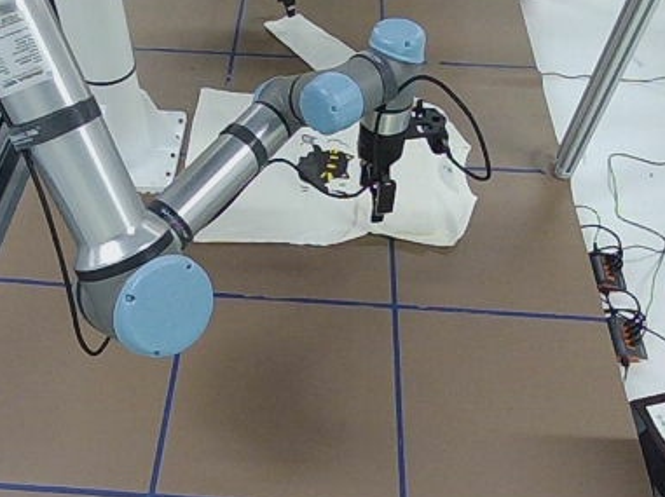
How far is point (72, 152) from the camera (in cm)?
64.0
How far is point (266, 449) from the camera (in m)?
1.065
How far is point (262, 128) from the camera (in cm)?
91.8
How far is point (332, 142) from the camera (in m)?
1.499
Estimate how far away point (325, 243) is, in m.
1.326
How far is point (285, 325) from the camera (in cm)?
121.0
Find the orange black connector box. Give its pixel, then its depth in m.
(610, 272), 1.377 m
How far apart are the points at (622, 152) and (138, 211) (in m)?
1.437
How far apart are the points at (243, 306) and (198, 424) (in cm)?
25.9
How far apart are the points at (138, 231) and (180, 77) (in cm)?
109.4
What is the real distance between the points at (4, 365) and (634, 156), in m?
1.554
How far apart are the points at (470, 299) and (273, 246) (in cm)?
40.3
